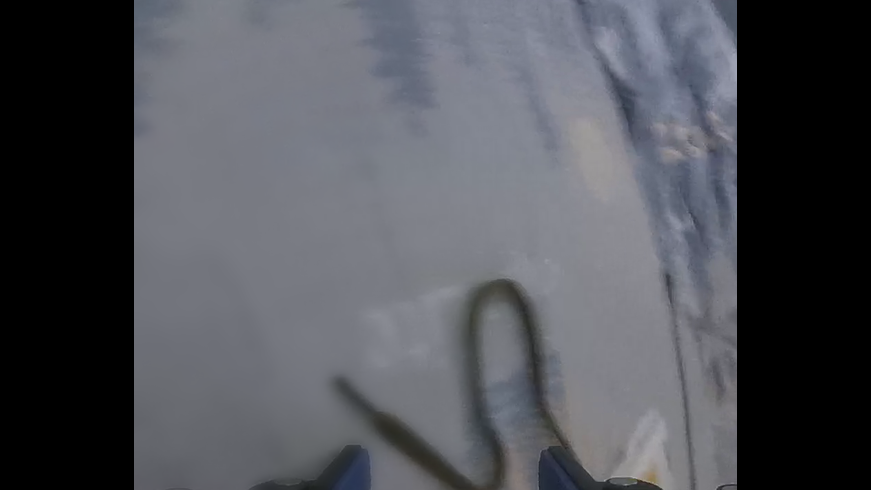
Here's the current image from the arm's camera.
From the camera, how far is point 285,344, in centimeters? 14.1cm
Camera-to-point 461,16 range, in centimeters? 28.5cm
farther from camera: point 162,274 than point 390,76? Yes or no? no
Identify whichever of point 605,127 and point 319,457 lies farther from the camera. point 605,127
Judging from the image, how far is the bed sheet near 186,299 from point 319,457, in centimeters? 6.0cm
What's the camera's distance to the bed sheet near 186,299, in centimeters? 11.9cm
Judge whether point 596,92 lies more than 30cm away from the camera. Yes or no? yes
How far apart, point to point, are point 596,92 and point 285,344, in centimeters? 43.9cm
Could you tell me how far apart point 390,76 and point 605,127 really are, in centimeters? 33.1cm
